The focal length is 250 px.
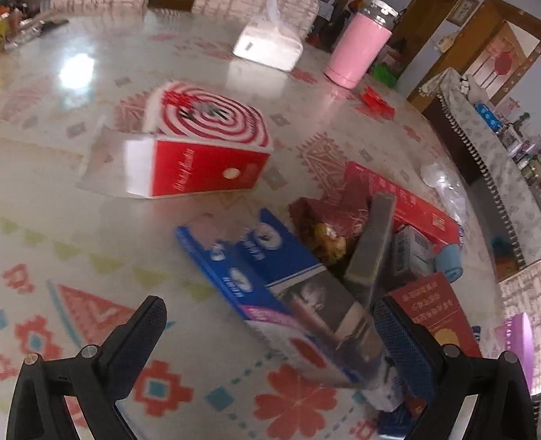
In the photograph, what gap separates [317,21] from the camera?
2.086 m

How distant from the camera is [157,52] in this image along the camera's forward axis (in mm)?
261

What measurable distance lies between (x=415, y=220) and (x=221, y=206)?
0.165 m

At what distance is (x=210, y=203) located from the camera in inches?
6.69

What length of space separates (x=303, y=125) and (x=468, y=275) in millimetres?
302

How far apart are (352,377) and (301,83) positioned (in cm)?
37.0

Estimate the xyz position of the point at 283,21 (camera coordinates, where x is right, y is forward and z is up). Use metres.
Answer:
(0.020, 0.299, 0.319)

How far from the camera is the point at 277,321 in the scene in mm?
107

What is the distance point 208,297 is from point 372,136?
12.24 inches

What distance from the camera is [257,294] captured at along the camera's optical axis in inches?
4.36

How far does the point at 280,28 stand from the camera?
0.933 feet

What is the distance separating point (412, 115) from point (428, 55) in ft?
8.405

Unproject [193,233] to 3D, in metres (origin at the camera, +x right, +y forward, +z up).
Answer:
(-0.044, 0.134, -0.008)

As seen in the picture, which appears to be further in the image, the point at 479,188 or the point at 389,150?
the point at 479,188

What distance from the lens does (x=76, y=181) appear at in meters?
0.138

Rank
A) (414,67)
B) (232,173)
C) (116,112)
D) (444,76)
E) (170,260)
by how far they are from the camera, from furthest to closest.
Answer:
(414,67), (444,76), (116,112), (232,173), (170,260)

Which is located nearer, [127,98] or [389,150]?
[127,98]

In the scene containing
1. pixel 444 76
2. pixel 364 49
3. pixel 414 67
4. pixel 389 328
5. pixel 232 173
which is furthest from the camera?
pixel 414 67

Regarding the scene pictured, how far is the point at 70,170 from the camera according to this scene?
0.456 feet

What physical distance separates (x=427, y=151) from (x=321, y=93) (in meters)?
0.247

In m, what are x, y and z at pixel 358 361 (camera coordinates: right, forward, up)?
(0.041, 0.096, -0.066)

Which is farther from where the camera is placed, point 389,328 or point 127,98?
point 127,98

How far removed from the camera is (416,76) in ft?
6.864
